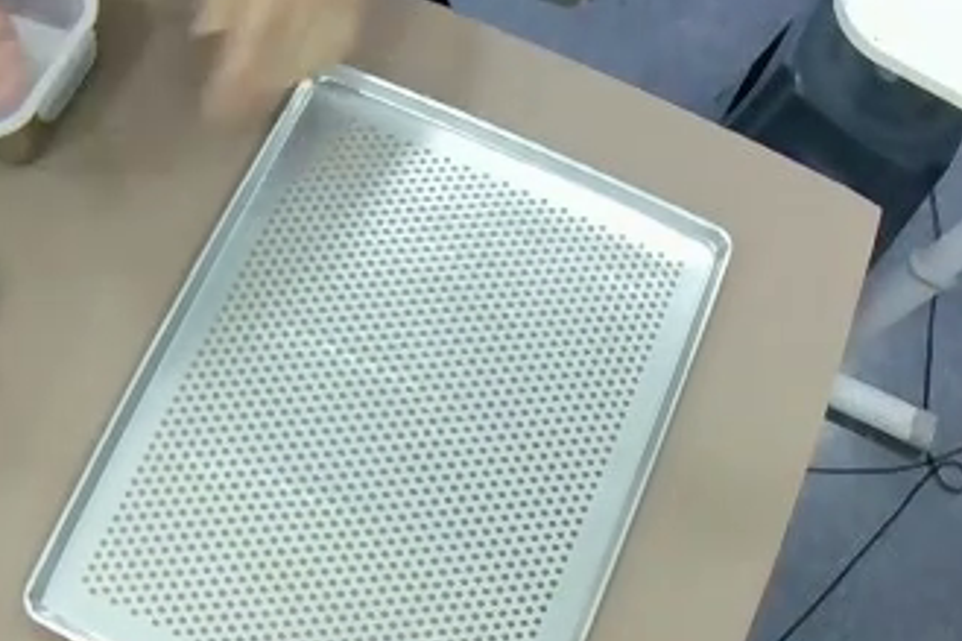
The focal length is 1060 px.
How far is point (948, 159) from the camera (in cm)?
125.2
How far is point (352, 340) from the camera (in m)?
0.65
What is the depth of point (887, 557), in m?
1.55
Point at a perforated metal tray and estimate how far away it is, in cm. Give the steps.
Location: (393, 434)
Opposite edges: (158, 331), (624, 542)
Size in the image = √((624 - 158)² + (542 - 331)²) = 512 px
Real size ≈ 31.0 cm
Depth = focal length · real size / size in the image = 1060 · 31.0 / 512 = 64.2 cm
